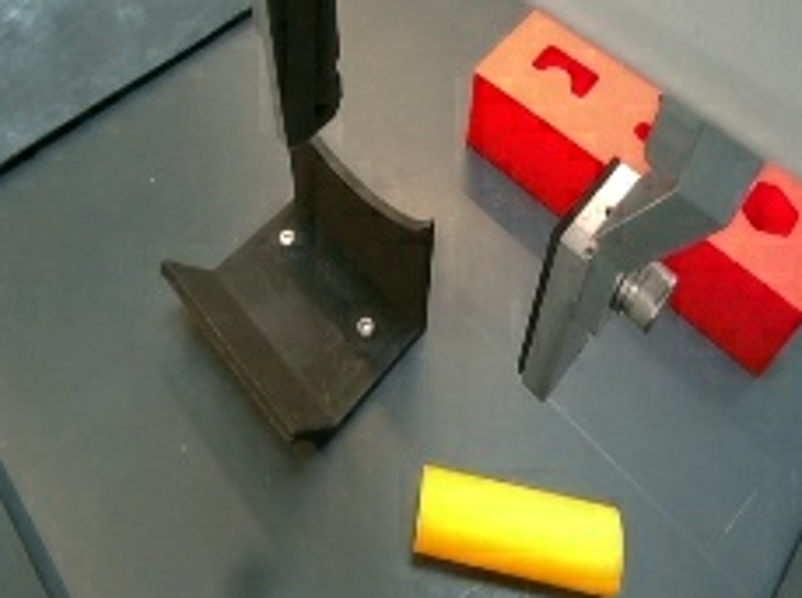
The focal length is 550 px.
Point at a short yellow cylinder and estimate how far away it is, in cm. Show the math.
Position in the image: (523, 533)
Endpoints: (419, 510), (621, 557)
Apparent size = √((621 − 419)² + (557 − 510)²) = 207 px
True size ≈ 9.8 cm
Distance = focal length × true size / apparent size = 550 × 9.8 / 207 = 26.0 cm
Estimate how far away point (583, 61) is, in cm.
38.1
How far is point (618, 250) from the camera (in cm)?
10.3
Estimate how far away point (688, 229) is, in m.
0.093
